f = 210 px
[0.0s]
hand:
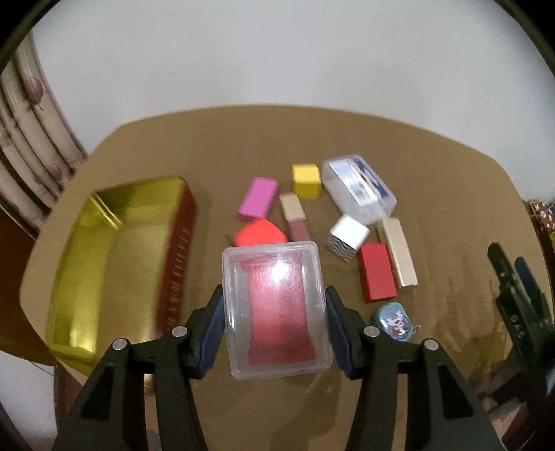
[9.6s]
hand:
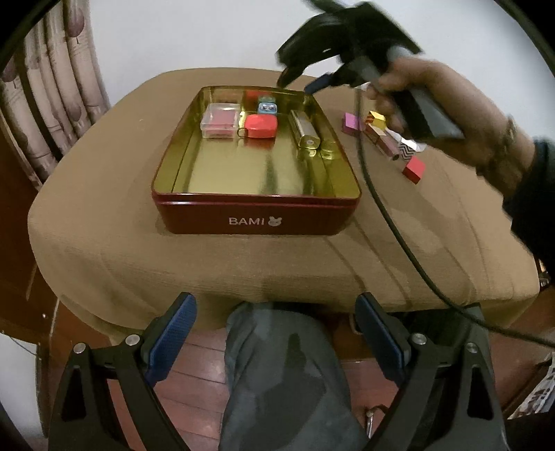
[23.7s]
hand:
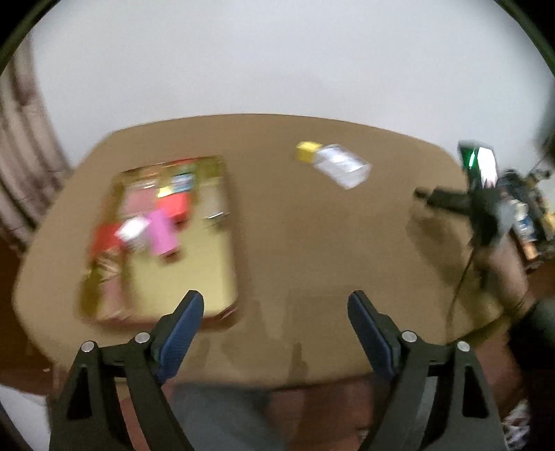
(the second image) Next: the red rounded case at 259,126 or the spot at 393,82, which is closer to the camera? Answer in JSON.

{"value": "spot at 393,82"}

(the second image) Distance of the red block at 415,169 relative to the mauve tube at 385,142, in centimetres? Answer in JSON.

{"value_cm": 6.3}

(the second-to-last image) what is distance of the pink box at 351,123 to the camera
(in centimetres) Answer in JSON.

{"value_cm": 30.0}

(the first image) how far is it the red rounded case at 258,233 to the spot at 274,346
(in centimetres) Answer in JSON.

{"value_cm": 14.4}

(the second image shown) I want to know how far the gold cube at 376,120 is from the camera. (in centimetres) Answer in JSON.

{"value_cm": 30.3}

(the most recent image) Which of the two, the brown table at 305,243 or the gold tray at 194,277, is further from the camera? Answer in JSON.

{"value": "brown table"}

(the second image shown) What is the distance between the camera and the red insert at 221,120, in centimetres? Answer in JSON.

{"value_cm": 24.3}

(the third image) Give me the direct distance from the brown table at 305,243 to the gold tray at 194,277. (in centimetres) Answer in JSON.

{"value_cm": 13.8}

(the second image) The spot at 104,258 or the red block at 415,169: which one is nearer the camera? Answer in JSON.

{"value": "spot at 104,258"}

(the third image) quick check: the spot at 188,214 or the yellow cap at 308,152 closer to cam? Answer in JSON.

{"value": "spot at 188,214"}

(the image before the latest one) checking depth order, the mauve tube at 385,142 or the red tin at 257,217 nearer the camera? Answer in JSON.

{"value": "red tin"}

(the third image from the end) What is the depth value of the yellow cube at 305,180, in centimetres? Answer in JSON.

{"value_cm": 24.4}

